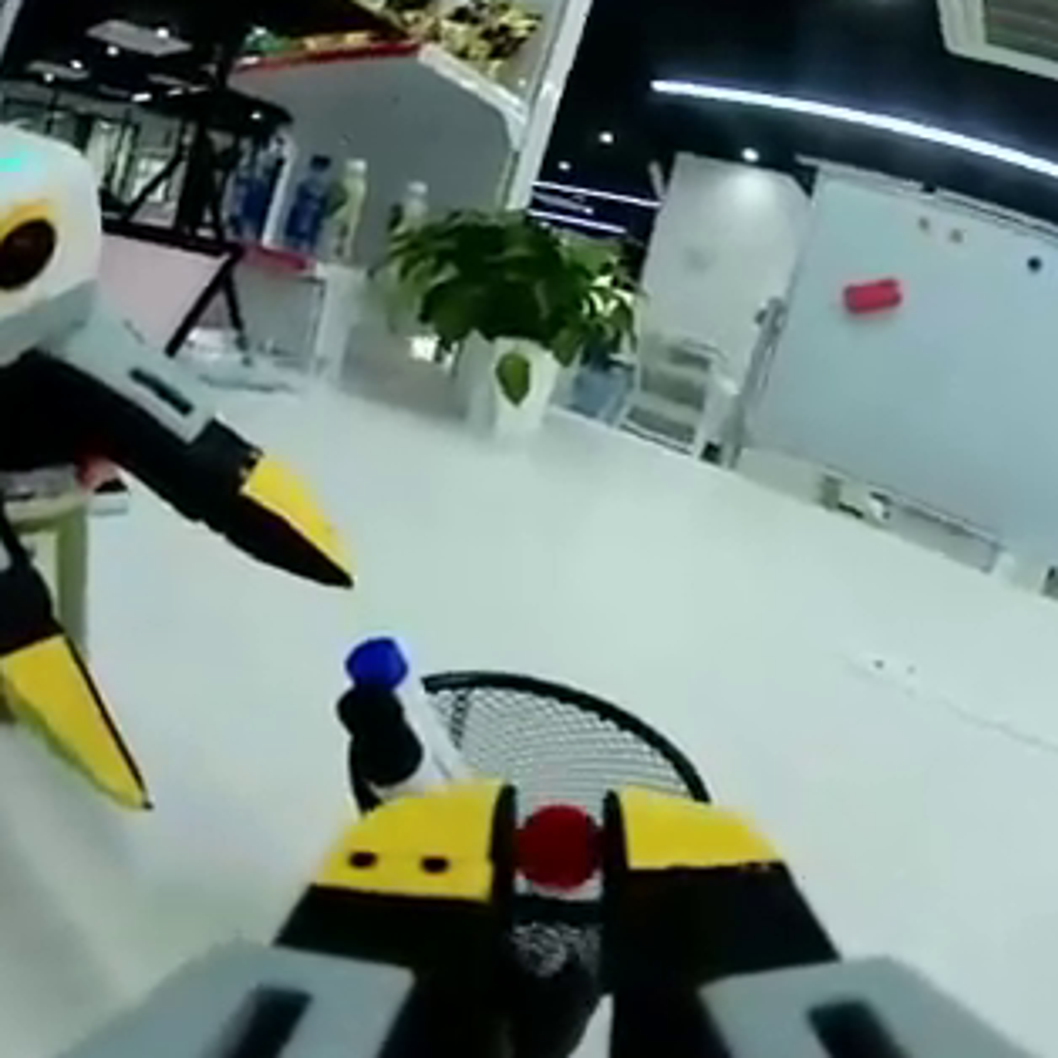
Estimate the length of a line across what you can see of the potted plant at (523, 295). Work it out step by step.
Real size ≈ 25.1 cm
Endpoints: (448, 342), (603, 247)
Size in pixels = √((603 - 448)² + (342 - 247)²) = 182 px
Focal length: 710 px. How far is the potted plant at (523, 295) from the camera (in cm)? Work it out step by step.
Distance = focal length · real size / size in pixels = 710 · 25.1 / 182 = 97.9 cm
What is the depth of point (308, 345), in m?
1.018
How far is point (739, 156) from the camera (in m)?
5.033
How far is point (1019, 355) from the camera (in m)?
1.133
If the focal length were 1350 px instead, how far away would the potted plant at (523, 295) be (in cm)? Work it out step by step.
Distance = focal length · real size / size in pixels = 1350 · 25.1 / 182 = 186.2 cm
